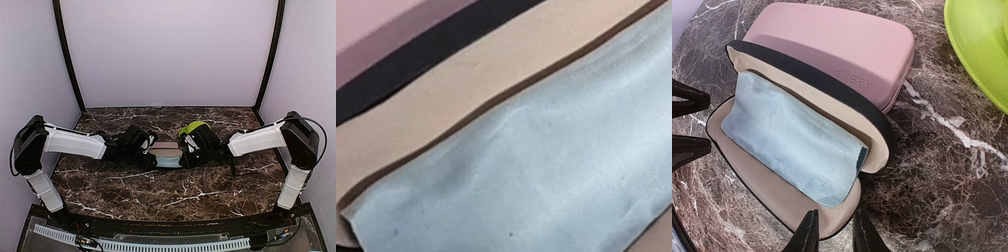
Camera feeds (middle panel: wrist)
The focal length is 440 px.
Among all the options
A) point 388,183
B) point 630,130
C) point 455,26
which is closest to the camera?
point 455,26

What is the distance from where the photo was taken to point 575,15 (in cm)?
12.0

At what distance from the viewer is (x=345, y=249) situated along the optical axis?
0.13 meters

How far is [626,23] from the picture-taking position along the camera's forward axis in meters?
0.14

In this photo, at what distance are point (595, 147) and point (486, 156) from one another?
0.04m

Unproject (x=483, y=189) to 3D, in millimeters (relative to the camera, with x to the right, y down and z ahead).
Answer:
(-6, 19, 128)

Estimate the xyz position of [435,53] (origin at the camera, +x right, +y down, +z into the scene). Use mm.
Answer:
(-15, -16, 97)

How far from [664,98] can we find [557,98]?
1.60 inches

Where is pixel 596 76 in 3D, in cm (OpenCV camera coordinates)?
(2.9, -1.5, 13.4)

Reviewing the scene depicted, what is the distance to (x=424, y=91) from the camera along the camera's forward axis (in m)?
0.10

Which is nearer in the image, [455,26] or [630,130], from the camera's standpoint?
[455,26]

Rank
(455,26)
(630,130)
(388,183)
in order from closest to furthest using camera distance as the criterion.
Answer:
(455,26) < (388,183) < (630,130)

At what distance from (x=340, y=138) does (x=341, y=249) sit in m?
0.05

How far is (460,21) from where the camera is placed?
0.10 m

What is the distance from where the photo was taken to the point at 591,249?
0.14 metres

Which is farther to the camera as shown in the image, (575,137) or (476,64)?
(575,137)

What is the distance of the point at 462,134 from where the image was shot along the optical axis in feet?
0.42

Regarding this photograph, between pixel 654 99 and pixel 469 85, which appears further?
pixel 654 99

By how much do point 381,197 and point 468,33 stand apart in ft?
0.17

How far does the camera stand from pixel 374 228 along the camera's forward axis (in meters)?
0.12

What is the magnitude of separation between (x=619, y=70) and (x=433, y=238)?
0.08 meters

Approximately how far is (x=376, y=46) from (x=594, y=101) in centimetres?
6.8

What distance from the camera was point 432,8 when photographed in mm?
128
